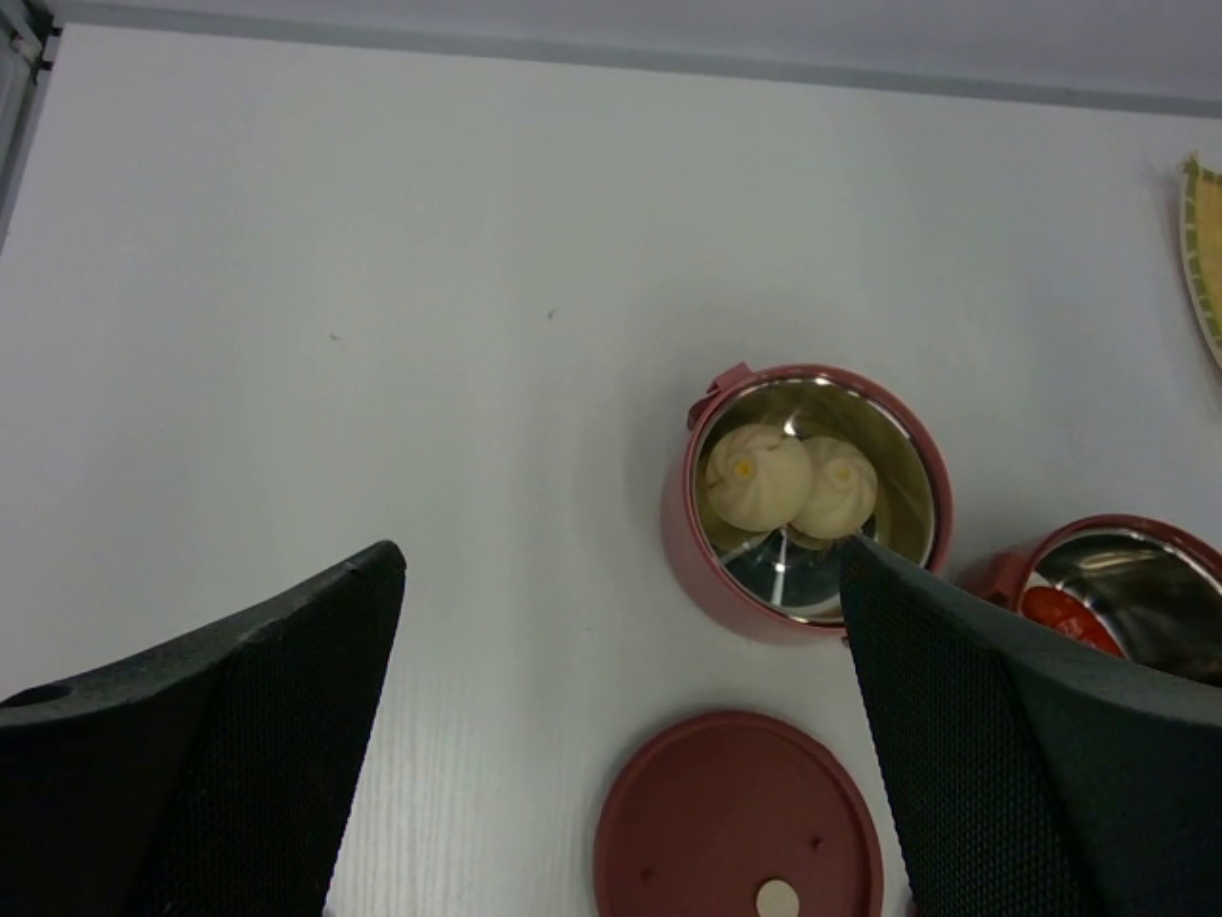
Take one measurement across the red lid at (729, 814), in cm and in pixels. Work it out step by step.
Physical size ≈ 13.8 cm
Endpoints: (602, 814), (867, 814)
Size in the image = 867 - 602 = 265 px
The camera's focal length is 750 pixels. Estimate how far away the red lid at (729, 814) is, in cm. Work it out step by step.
Distance = focal length * physical size / size in the image = 750 * 13.8 / 265 = 39.1 cm
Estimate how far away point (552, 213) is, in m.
0.49
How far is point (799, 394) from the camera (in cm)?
41.0
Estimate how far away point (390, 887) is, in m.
0.36
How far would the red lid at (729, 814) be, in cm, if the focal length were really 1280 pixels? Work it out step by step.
Distance = focal length * physical size / size in the image = 1280 * 13.8 / 265 = 66.7 cm
